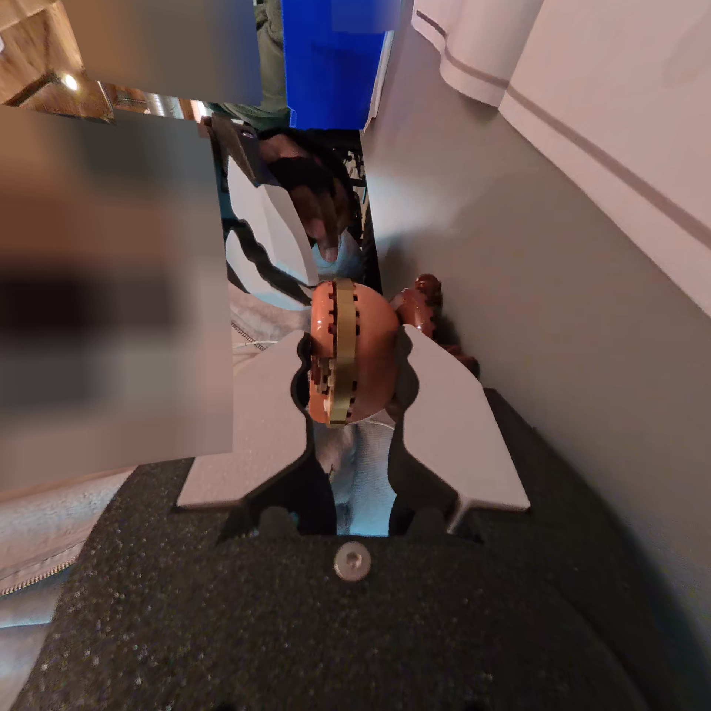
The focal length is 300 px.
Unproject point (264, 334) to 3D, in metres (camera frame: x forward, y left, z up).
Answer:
(0.294, 0.089, 0.021)

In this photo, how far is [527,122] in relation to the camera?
10.7cm

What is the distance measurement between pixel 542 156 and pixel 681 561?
117mm

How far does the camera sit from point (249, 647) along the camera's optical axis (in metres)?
0.041

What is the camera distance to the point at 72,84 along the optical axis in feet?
9.565

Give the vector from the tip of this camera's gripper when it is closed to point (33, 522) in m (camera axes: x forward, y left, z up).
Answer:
(0.091, 0.251, -0.142)

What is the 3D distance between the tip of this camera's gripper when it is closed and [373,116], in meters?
0.366

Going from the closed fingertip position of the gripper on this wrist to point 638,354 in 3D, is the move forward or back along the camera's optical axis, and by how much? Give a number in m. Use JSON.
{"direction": "back", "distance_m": 0.073}

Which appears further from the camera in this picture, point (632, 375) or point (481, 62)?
point (481, 62)

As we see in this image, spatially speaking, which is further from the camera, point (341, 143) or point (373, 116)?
point (341, 143)

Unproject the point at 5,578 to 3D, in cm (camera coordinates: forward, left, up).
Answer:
(22.2, 26.0, -16.5)

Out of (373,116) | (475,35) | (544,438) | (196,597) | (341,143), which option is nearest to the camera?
(196,597)

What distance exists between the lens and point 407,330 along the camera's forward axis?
0.121 meters

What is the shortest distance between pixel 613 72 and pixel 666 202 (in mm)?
42

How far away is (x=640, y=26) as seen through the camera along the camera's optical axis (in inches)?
2.81

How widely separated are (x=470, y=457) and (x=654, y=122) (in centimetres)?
8.7

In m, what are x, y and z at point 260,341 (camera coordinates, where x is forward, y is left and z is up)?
(0.293, 0.094, 0.014)

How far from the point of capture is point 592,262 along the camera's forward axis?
8.2 cm

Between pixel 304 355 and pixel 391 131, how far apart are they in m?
0.286

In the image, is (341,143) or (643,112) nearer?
(643,112)

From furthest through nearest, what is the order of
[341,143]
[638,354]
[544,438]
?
[341,143] > [544,438] > [638,354]

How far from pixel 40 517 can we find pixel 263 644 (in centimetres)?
31.8

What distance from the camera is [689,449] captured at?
0.198 ft

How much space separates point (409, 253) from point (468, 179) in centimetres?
8.5

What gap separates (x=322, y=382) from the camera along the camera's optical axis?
13.9 centimetres

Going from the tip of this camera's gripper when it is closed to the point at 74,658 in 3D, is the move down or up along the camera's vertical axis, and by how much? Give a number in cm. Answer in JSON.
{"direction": "down", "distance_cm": 5.3}

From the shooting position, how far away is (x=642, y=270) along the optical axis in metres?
0.069
